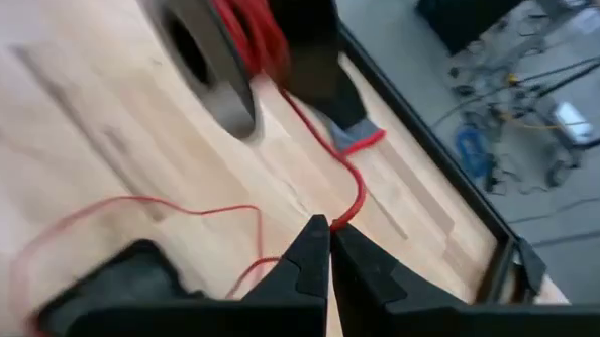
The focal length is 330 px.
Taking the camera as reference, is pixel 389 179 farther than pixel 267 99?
Yes

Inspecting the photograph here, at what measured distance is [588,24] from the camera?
272.2cm

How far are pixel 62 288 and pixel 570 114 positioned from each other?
3063mm

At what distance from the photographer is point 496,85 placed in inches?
93.60

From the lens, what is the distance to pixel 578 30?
8.987 feet

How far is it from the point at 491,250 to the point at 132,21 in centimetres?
55.2

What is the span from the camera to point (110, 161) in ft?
0.926

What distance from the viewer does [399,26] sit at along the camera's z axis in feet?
6.863

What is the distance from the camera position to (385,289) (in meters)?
0.062

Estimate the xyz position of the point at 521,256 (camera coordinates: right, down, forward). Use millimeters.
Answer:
(324, 129, 471)

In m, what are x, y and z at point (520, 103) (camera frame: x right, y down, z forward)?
(1.662, -0.489, 2.453)

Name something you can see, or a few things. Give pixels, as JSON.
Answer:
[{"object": "red cord", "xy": [359, 193]}, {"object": "spool", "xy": [217, 67]}]

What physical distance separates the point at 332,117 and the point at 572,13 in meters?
2.335

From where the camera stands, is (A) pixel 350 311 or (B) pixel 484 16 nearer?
(A) pixel 350 311

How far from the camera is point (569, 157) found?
2.307 metres

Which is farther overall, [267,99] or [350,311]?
[267,99]

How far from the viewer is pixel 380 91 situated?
19.15 inches

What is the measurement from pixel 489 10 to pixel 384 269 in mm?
2489
